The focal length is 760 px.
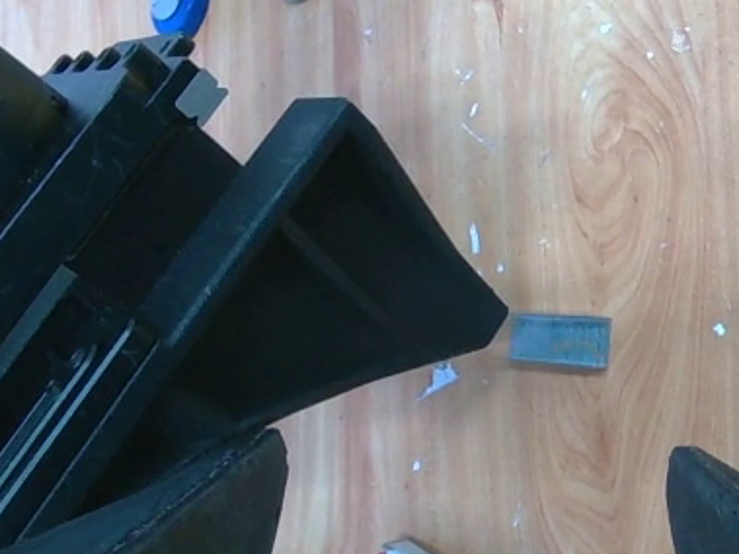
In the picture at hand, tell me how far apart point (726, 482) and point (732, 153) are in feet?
0.290

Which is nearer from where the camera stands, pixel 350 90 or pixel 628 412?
pixel 628 412

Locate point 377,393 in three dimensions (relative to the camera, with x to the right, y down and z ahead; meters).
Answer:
(0.003, 0.037, 0.245)

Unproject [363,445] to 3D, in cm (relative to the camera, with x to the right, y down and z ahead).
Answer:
(-0.2, 5.5, 24.7)

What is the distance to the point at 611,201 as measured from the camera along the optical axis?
0.190 meters

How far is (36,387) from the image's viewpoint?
143mm

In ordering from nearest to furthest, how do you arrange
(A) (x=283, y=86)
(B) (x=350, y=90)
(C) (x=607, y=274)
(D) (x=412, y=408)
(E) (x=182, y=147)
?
1. (E) (x=182, y=147)
2. (C) (x=607, y=274)
3. (D) (x=412, y=408)
4. (B) (x=350, y=90)
5. (A) (x=283, y=86)

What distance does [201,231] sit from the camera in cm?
14.7

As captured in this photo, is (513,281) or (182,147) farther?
(513,281)

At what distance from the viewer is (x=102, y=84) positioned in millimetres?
153

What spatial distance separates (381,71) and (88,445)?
171 mm

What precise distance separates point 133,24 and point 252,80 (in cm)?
11.3

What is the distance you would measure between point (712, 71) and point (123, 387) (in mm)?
144

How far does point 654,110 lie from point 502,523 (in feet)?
0.379

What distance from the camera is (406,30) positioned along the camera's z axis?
25.3 cm

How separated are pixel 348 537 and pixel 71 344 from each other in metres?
0.139

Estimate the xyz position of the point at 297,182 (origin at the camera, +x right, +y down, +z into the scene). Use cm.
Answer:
(-1.2, -1.6, 13.6)

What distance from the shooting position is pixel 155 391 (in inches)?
5.07

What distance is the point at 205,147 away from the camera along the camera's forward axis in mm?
167

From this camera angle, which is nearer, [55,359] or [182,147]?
[55,359]

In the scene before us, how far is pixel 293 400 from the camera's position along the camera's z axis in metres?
0.155

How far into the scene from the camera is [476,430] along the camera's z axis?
0.213m

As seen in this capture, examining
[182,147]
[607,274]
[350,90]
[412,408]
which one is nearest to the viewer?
[182,147]
